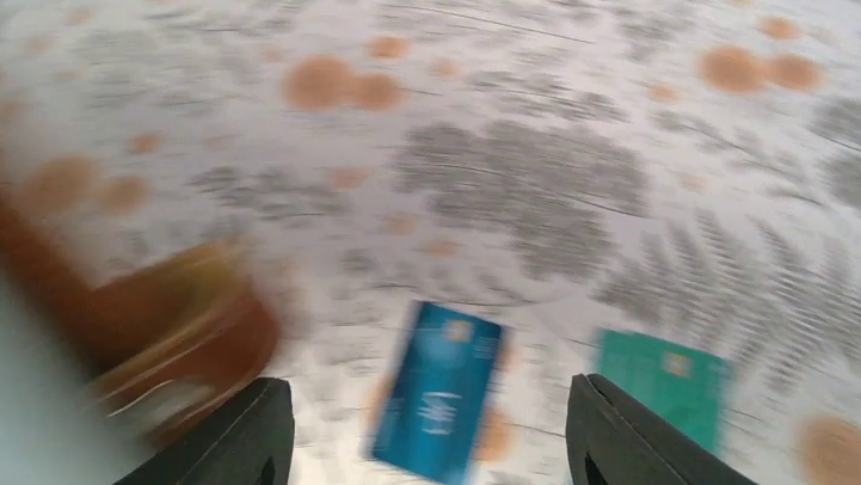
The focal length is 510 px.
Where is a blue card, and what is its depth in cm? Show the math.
Pixel: (428, 430)
Edge pixels: (417, 474), (467, 315)
Span in the image = √((467 - 417)² + (474 - 315)²) = 167 px
Physical span ≈ 8.3 cm
Depth = focal length · physical span / span in the image = 510 · 8.3 / 167 = 25.3 cm
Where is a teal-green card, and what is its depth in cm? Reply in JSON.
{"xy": [670, 374], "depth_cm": 26.6}
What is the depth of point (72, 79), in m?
0.358
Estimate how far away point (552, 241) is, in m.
0.297
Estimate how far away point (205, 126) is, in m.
0.338
